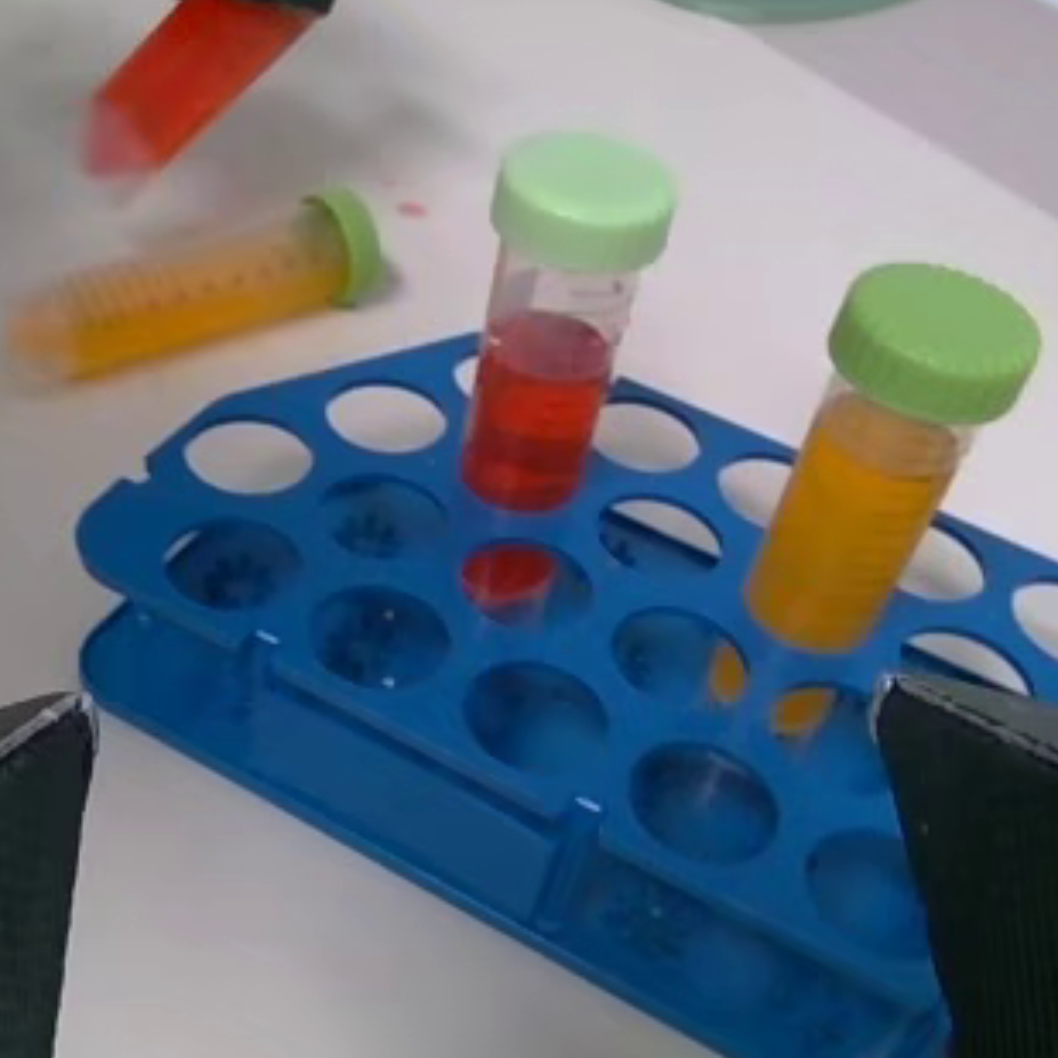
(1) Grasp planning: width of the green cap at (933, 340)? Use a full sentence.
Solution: Edge to edge, the green cap at (933, 340) spans 3.3cm.
